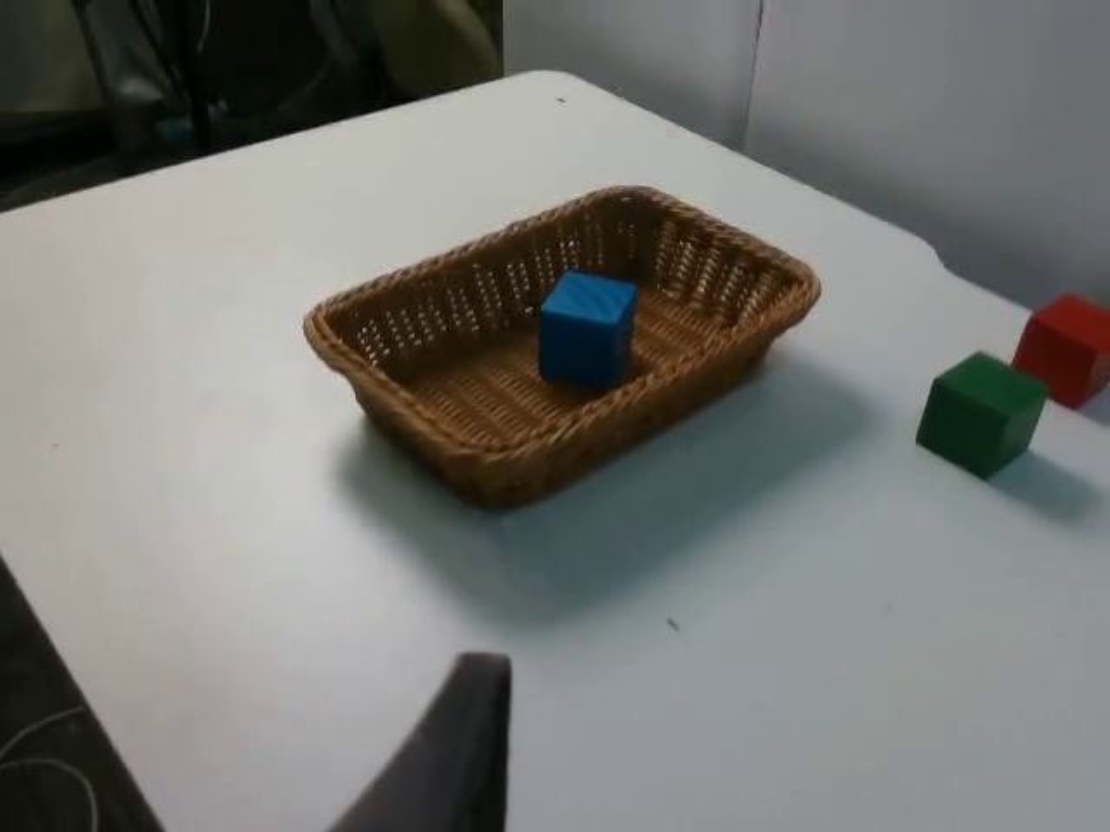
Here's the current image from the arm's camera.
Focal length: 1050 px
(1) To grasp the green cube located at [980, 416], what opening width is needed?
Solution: 0.07 m.
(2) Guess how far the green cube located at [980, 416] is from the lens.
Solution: 0.61 m.
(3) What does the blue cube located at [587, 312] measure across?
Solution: 0.06 m.
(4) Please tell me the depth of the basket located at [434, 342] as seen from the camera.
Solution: 0.70 m.
